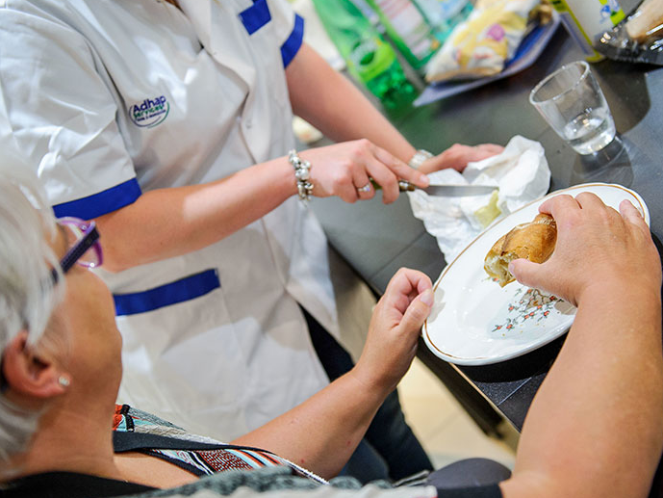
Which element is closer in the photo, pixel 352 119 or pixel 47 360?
pixel 47 360

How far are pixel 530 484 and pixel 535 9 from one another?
1.26 metres

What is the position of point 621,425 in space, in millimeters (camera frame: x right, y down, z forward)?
(266, 162, 608)

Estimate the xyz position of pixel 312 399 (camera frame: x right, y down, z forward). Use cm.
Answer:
(-3, 24, 103)

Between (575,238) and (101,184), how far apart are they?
27.3 inches

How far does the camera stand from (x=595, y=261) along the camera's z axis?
72cm

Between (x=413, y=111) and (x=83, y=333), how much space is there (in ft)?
3.96

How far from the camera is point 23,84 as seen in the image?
37.5 inches

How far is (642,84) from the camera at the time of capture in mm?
1138

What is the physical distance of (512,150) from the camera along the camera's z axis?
3.70ft

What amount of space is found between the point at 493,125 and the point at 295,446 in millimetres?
774

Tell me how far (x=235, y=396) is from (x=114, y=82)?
2.03 feet

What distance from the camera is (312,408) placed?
1.01 meters

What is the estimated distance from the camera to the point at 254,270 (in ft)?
4.17

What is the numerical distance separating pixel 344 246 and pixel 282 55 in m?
0.43

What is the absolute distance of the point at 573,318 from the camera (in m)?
0.76

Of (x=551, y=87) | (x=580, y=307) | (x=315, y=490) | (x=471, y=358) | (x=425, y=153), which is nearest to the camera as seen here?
(x=315, y=490)

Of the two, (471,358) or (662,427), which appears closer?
(662,427)

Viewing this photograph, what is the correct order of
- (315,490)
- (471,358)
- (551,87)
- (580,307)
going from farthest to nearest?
(551,87)
(471,358)
(580,307)
(315,490)

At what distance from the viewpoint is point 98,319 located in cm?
69

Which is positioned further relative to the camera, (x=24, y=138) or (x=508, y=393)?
(x=24, y=138)

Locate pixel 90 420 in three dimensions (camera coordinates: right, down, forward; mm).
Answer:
(-253, 180, 683)

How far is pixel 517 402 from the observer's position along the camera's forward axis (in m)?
0.78
